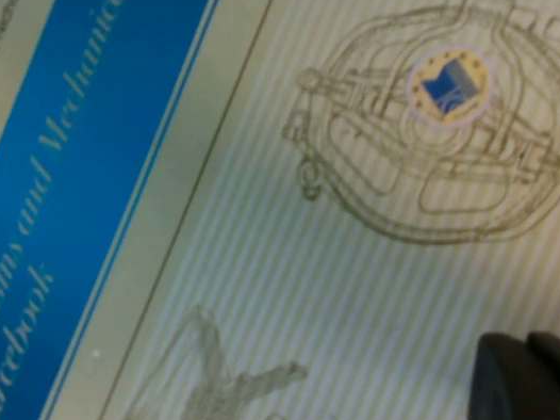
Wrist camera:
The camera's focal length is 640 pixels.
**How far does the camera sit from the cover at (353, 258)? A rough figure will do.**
The depth is 0.15 m.

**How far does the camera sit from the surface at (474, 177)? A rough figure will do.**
The depth is 0.14 m.

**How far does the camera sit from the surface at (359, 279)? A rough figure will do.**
The depth is 0.15 m.

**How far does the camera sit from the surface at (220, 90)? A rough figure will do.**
The depth is 0.16 m.

